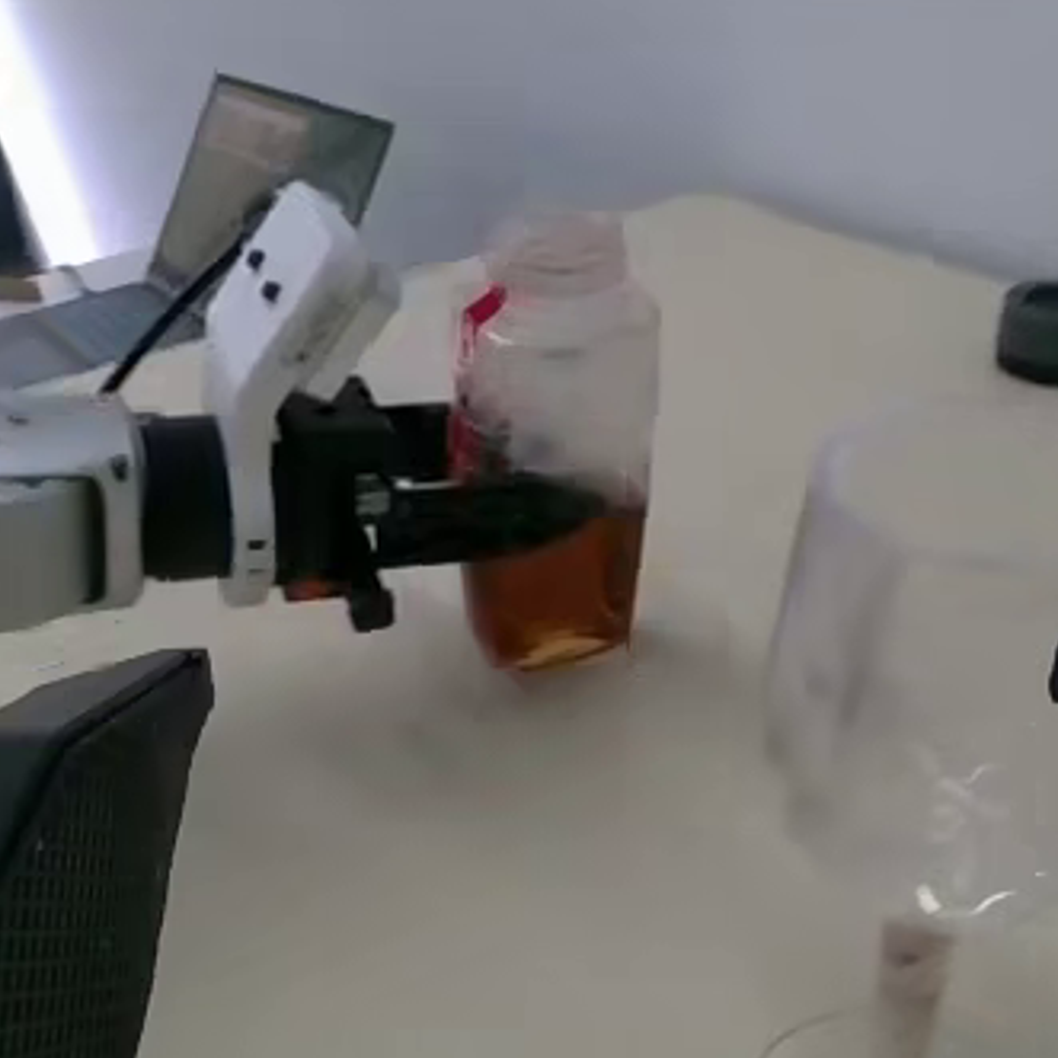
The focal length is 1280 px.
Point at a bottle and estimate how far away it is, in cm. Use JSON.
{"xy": [557, 369], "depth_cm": 36.5}
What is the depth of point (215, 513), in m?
0.36
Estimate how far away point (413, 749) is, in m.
0.42
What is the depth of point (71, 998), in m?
0.07
